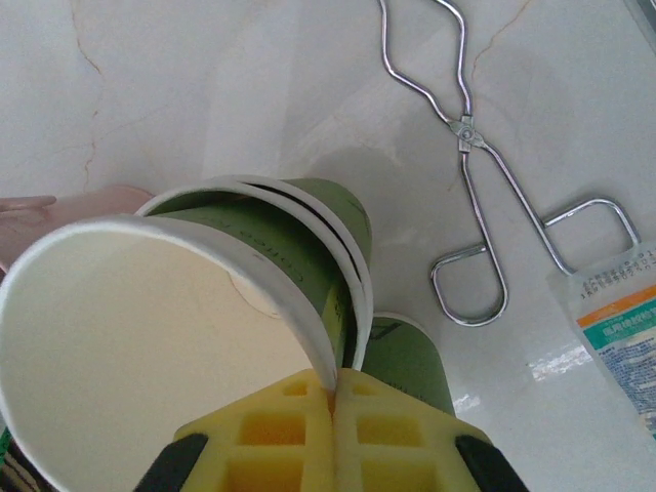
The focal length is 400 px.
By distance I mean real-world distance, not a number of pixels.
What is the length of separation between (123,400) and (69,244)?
5.8 cm

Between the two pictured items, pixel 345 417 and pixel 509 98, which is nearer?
pixel 345 417

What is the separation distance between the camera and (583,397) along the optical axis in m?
0.235

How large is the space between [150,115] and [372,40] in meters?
0.142

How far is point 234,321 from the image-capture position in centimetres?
16.1

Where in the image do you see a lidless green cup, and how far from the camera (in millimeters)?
(132,329), 128 millimeters

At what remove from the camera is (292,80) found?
0.735 feet

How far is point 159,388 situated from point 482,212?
17.8 centimetres

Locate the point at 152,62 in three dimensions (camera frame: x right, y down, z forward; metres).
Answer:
(-0.104, -0.111, 0.240)

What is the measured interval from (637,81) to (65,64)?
0.322 m

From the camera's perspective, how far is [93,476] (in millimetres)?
109

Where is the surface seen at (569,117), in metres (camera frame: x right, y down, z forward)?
(0.121, -0.064, 0.198)

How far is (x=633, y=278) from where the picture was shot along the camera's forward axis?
0.679 feet

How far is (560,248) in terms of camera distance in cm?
21.5

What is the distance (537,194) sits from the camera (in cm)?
21.0

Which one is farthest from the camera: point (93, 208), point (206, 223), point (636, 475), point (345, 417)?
point (636, 475)

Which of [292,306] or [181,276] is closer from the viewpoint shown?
[292,306]

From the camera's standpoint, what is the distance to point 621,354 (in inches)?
8.64
